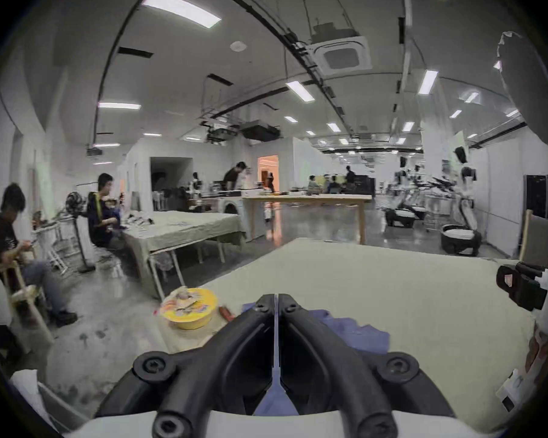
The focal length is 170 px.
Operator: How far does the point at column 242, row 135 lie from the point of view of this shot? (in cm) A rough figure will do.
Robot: ~732 centimeters
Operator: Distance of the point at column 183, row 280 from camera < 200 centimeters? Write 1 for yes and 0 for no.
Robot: 1
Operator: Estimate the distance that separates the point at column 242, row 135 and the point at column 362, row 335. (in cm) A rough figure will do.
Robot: ~831 centimeters
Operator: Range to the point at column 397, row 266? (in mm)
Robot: ~756 millimeters
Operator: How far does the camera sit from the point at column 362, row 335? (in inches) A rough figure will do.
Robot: ~14 inches
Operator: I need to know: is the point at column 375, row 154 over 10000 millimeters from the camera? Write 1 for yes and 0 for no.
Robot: 0
